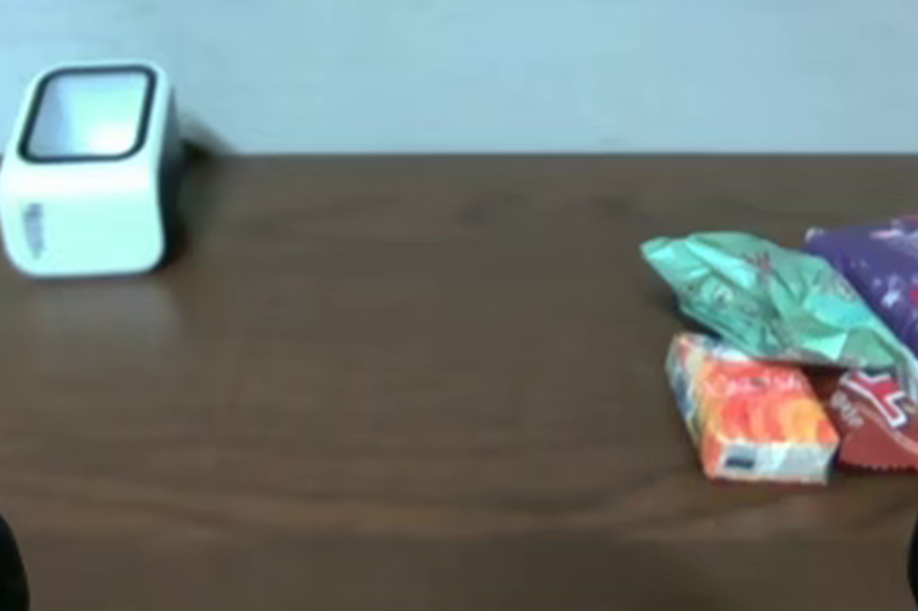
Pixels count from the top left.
Q: Is the green packet @ (704, 267) to the gripper's left or to its right? Reply in plain English.
A: It's right for the green packet @ (704, 267).
Q: How long is a straight line from the fingertips to the red packet @ (892, 443)? Reply in plain English.
A: approx 32.3 cm
Q: Is the small orange packet @ (759, 422) leftward or rightward of the gripper? Reply in plain English.
A: Right, no doubt.
Q: Estimate the distance from the camera to the small orange packet @ (759, 422). Reply in plain English.
A: The depth is 35.9 cm.
Q: What distance separates the green packet @ (704, 267) from the camera? Reply in plain English.
A: It's roughly 41.8 cm from the lens.
